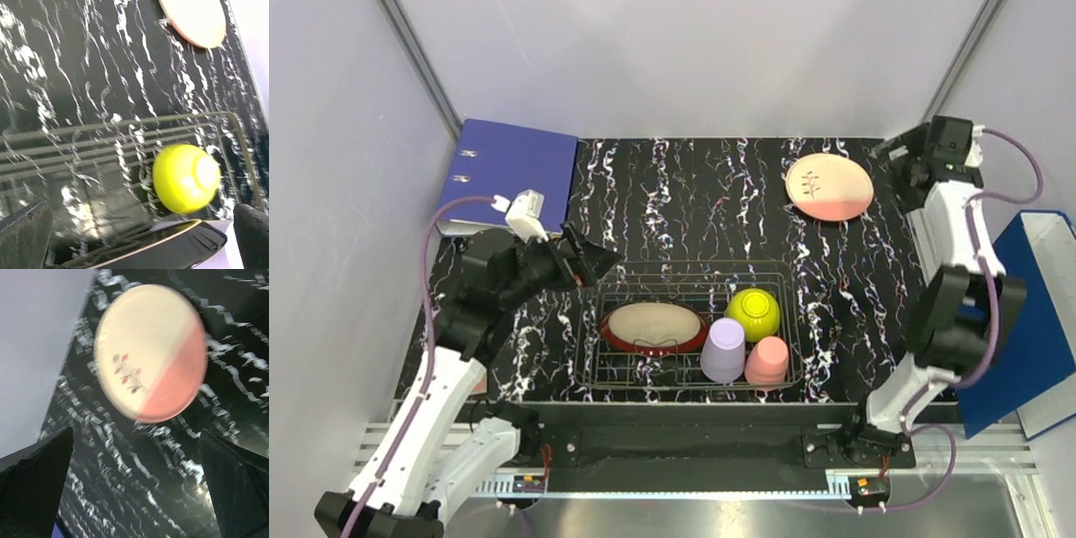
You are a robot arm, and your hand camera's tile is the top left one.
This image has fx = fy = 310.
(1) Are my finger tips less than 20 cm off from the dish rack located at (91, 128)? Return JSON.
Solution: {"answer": false}
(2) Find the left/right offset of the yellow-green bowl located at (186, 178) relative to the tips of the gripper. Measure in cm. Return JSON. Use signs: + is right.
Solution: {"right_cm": 5.5}
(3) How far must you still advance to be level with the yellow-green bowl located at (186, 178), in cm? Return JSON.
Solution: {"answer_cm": 19.1}
